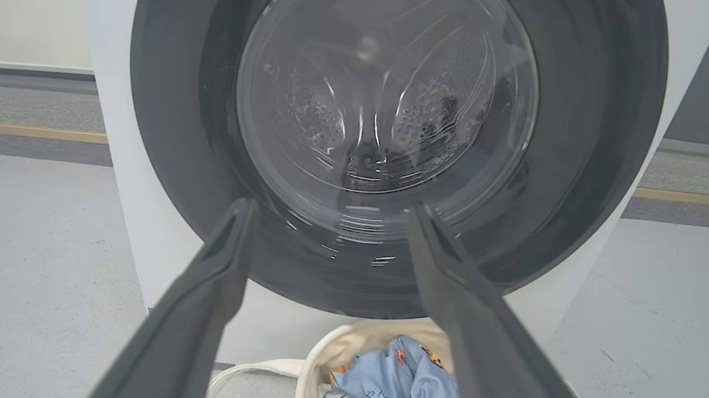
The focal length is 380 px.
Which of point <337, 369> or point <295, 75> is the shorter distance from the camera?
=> Point <295, 75> sits closer.
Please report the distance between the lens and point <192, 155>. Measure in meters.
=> Depth: 0.403 m.
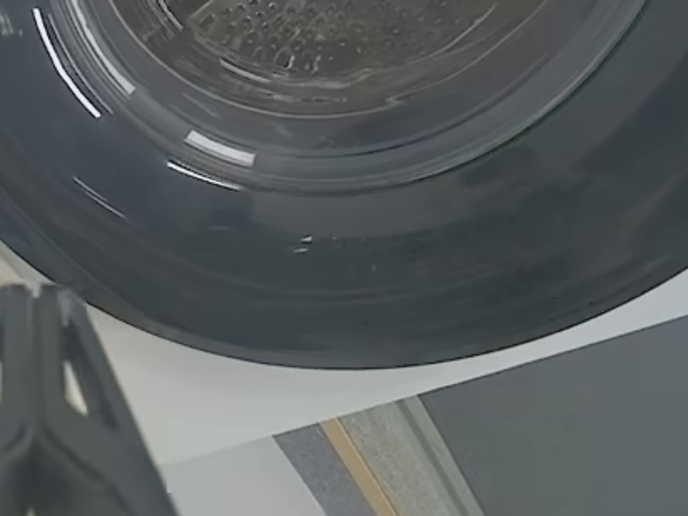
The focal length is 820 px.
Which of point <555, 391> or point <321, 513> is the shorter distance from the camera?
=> Point <321, 513> sits closer.
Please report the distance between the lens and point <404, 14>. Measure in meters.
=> Depth: 0.491 m.
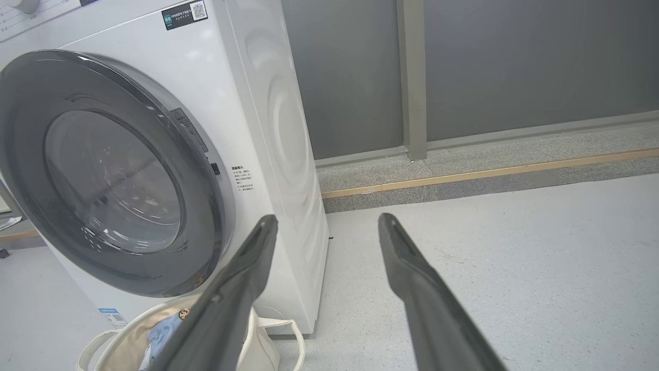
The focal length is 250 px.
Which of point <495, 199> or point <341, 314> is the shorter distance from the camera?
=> Point <341, 314> sits closer.
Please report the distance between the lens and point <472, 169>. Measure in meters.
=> Depth: 1.164 m.
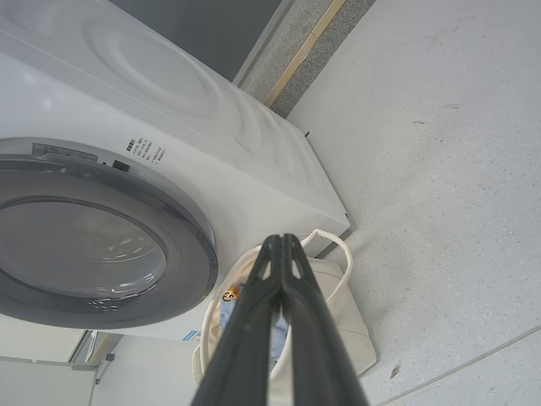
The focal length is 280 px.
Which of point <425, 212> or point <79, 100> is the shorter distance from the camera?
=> Point <79, 100> sits closer.
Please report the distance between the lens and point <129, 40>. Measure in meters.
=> Depth: 0.570 m.
